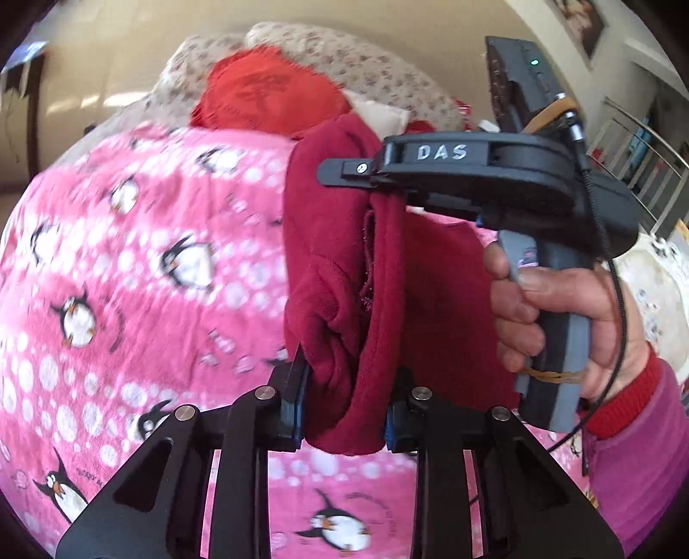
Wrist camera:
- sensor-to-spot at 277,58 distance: 52.3cm
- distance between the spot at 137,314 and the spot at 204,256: 7.8cm
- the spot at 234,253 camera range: 22.0cm
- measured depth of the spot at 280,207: 25.9cm
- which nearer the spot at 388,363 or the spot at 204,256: the spot at 388,363
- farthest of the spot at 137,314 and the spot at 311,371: the spot at 137,314
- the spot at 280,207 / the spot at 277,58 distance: 61.2cm
